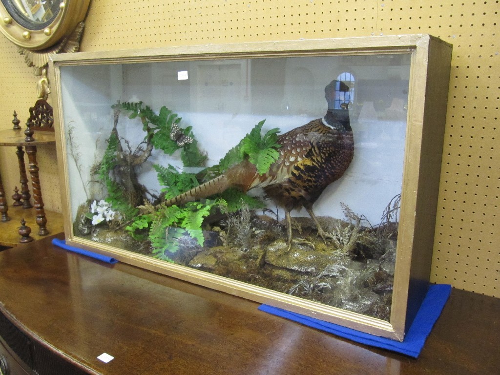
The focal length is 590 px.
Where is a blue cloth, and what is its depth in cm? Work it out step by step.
Position in the image: (389, 344)
Opposite edges: (260, 309), (435, 321)
Apparent span = sqrt((435 - 260)^2 + (321 - 309)^2) = 175 px
Physical span ≈ 37.0 cm
Depth = focal length * physical span / apparent span = 590 * 37.0 / 175 = 124.7 cm
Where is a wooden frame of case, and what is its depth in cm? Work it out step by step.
Position in the image: (413, 167)
Opposite edges: (56, 122), (437, 188)
Apparent span = sqrt((437 - 56)^2 + (188 - 122)^2) = 387 px
Physical span ≈ 79.0 cm
Depth = focal length * physical span / apparent span = 590 * 79.0 / 387 = 120.4 cm
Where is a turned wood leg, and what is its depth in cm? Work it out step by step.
Position in the image: (37, 190)
Opposite edges: (30, 145), (43, 234)
Apparent span = sqrt((43 - 30)^2 + (234 - 145)^2) = 90 px
Physical span ≈ 28.3 cm
Depth = focal length * physical span / apparent span = 590 * 28.3 / 90 = 185.5 cm
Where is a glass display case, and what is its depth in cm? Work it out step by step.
Position in the image: (263, 167)
Opposite edges: (56, 134), (434, 194)
Apparent span = sqrt((434 - 56)^2 + (194 - 134)^2) = 383 px
Physical span ≈ 90.2 cm
Depth = focal length * physical span / apparent span = 590 * 90.2 / 383 = 139.0 cm
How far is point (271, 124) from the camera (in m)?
1.427
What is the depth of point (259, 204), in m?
1.430
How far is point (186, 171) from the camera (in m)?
1.580
